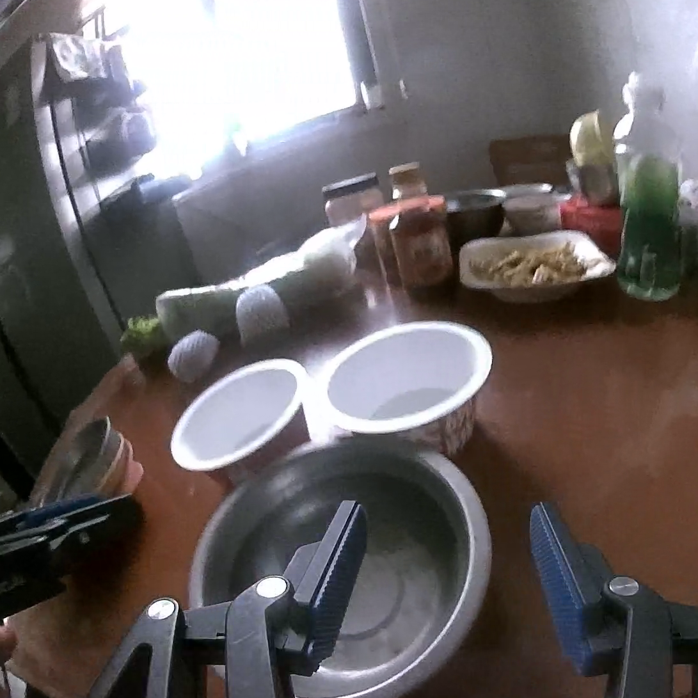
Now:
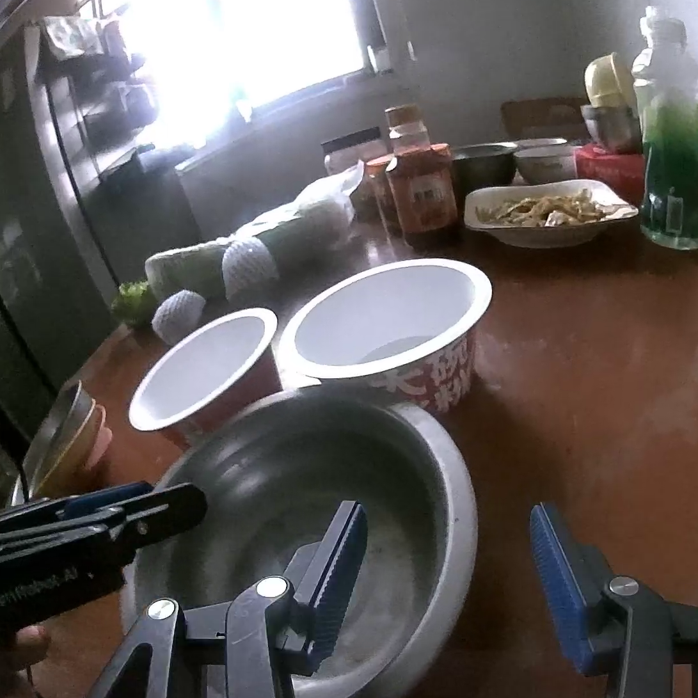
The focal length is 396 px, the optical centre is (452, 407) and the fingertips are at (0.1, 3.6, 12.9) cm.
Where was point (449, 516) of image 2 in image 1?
[470, 535]
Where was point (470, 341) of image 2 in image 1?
[474, 397]
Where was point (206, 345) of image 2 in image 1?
[240, 393]
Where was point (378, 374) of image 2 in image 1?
[405, 430]
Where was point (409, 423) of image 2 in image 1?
[431, 466]
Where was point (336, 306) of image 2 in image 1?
[359, 365]
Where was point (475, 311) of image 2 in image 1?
[480, 374]
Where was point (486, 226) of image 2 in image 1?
[480, 284]
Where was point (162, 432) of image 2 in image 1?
[209, 472]
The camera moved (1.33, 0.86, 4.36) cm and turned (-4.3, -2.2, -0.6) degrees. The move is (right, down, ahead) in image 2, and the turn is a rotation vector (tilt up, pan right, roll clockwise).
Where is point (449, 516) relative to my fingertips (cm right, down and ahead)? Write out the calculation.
Same point in image 1: (470, 535)
Lens distortion: small
Corrected for the turn = (470, 535) rotated by (4.3, 2.2, 0.6) degrees = (484, 503)
Disparity in x = 484 - 449 = 35 px
Pixels from centre = 484 - 452 = 32 px
Depth = (focal length * move right - pixels from centre * move ahead) / disparity = (396 * 1.33 - 32 * 4.36) / 35 = (526.68 - 139.52) / 35 = 387.16 / 35 = 11.1 cm
Right of the camera = (x - centre x) * depth / focal length = (449 - 452) * 11.1 / 396 = -0.1 cm
Down from the camera = (y - centre y) * depth / focal length = (516 - 407) * 11.1 / 396 = 3.1 cm
Offset = (right, down, depth) - fingertips = (-0.1, 3.1, 11.1) - (0.1, 3.6, 12.9) = (-0.2, -0.5, -1.8) cm
Between the fingers? yes
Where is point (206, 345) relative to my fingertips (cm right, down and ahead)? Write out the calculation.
Same point in image 1: (240, 393)
Lens distortion: too large to triangulate
Estimated depth: about 23.3 cm
Right of the camera: about -17.0 cm
Down from the camera: about -4.2 cm
Offset = (right, down, depth) - fingertips = (-17.0, -4.2, 23.3) - (0.1, 3.6, 12.9) = (-17.1, -7.8, 10.4) cm
Between the fingers? no
